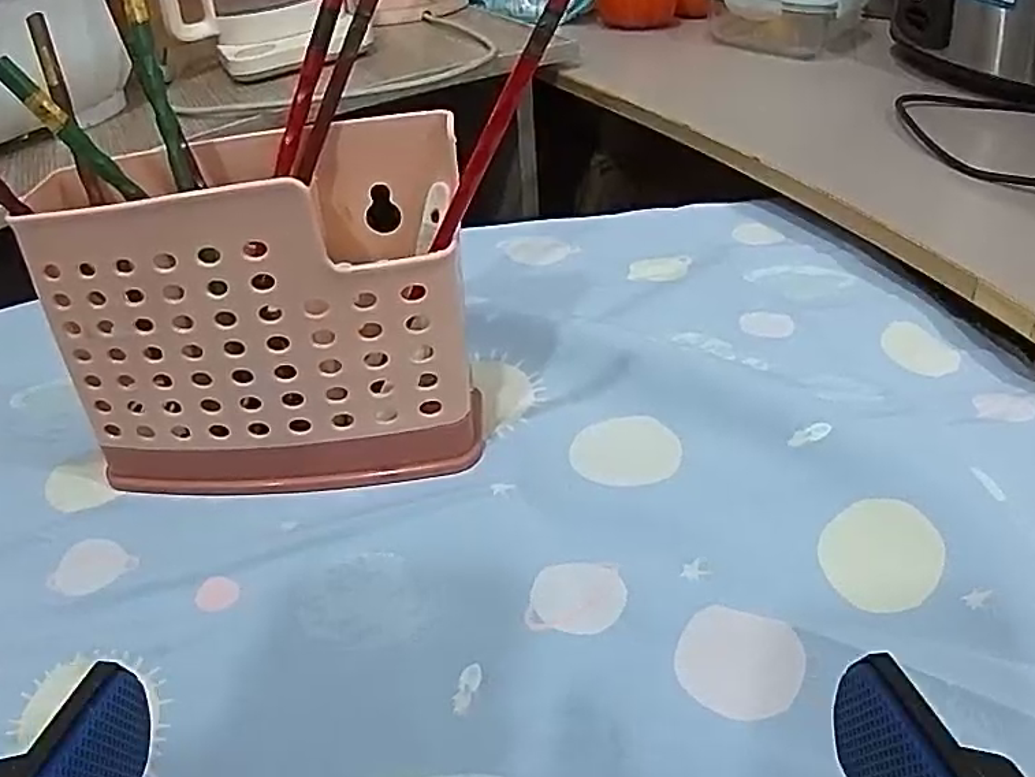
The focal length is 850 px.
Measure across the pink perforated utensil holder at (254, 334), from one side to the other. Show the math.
Physical size ≈ 15.9 cm
Edge pixels: (227, 137), (268, 491)
Apparent size = √((268 − 227)² + (491 − 137)²) = 356 px
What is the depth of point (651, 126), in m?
0.641
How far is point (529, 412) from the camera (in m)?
0.404
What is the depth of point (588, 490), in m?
0.360
